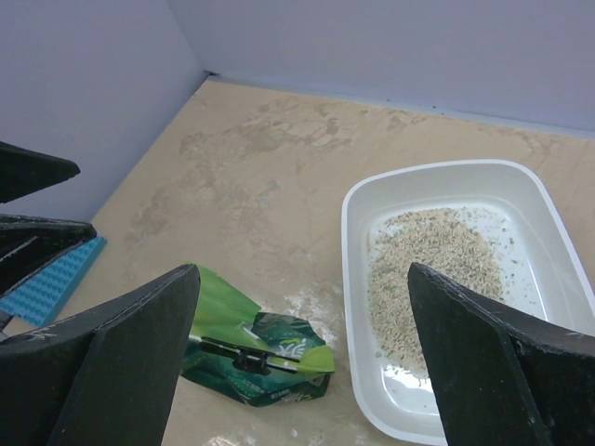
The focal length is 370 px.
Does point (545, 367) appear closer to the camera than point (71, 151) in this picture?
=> yes
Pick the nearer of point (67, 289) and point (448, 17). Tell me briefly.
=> point (448, 17)
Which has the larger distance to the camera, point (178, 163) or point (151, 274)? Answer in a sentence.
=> Point (178, 163) is farther.
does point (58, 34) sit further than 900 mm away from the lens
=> no
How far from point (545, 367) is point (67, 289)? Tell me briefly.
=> Close to 779 mm.
